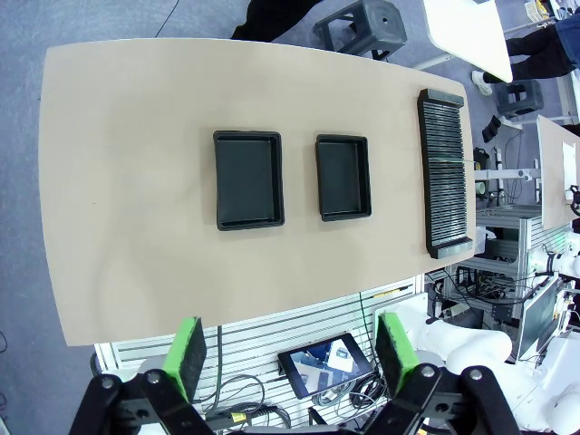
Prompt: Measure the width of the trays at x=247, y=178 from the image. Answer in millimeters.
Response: 130 millimeters or so.

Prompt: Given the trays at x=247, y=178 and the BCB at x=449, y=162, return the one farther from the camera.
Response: Probably the BCB.

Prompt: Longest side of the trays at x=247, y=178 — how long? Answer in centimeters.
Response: 19.1 centimeters or so.

